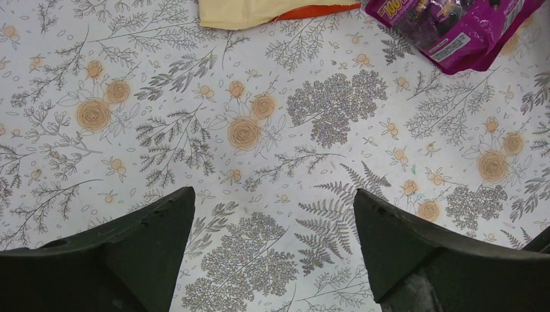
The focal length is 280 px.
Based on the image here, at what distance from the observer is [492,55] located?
1.034 feet

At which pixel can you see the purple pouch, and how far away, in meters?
(454, 26), 0.299 meters

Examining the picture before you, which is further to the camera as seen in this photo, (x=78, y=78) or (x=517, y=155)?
(x=517, y=155)

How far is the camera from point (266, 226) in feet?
1.120

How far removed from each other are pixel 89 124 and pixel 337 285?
0.360m

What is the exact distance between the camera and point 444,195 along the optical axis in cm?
35.7

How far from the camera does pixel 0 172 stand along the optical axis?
0.324 metres

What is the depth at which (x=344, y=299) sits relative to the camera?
1.130 ft

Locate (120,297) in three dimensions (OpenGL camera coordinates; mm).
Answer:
(-45, -40, -79)

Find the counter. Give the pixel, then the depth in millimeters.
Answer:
[260,130], 345 millimeters

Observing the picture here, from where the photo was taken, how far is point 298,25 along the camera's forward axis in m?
0.352

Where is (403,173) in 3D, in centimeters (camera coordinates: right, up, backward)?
(16.2, -1.9, -35.4)

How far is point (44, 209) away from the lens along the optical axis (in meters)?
0.326

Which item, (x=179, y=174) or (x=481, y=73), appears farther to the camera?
(x=481, y=73)

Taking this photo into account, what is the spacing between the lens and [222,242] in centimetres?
33.7

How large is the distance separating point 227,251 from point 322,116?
202 mm

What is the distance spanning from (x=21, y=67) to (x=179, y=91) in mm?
187

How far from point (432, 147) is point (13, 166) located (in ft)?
1.681

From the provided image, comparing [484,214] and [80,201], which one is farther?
[484,214]
